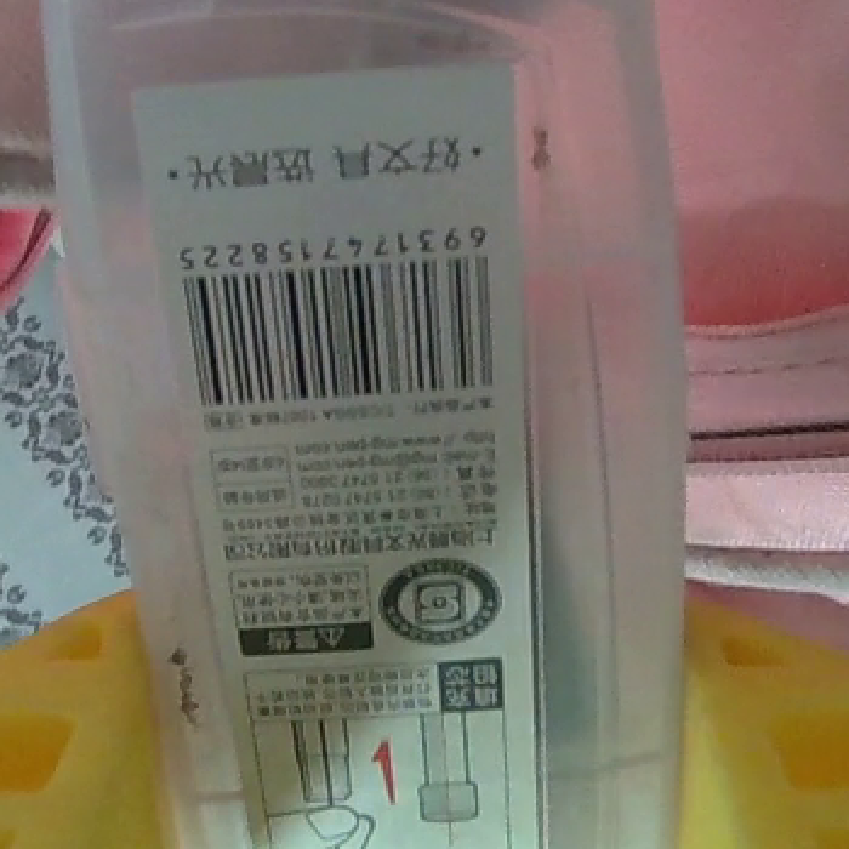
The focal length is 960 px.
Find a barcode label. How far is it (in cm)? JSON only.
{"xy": [391, 328], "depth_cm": 7.3}
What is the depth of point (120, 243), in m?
0.070
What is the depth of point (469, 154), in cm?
7.0
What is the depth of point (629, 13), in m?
0.070
